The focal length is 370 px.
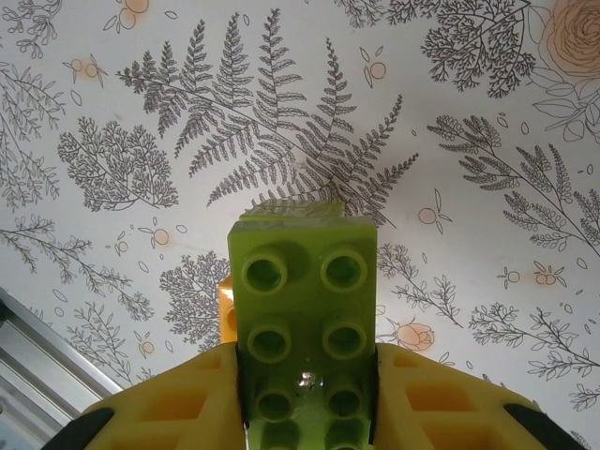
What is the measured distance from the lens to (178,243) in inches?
8.11

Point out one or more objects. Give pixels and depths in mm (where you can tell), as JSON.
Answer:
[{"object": "metal rail", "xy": [37, 366], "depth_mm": 242}, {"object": "long lime-green lego brick", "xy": [305, 319], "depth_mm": 81}, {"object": "orange brick", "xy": [225, 314]}]

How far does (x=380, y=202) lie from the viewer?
0.601 ft

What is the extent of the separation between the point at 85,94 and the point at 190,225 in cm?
9.1

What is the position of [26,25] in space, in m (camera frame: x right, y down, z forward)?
(-0.148, -0.107, 0.194)

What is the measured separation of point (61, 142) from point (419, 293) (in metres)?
0.214

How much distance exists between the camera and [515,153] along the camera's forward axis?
16.8cm

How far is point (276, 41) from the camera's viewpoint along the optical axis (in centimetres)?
17.5

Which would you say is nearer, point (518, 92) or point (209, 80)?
point (518, 92)

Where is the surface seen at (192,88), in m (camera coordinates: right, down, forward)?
(-0.056, -0.070, 0.187)

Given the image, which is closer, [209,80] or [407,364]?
[407,364]

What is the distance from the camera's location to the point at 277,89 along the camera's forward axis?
0.180 meters

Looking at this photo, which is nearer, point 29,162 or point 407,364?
point 407,364

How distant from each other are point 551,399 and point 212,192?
20.9 centimetres

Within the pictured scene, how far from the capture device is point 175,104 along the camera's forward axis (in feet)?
0.623

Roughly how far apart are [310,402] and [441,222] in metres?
0.123

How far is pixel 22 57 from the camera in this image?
0.652ft

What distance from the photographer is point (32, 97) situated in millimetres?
203
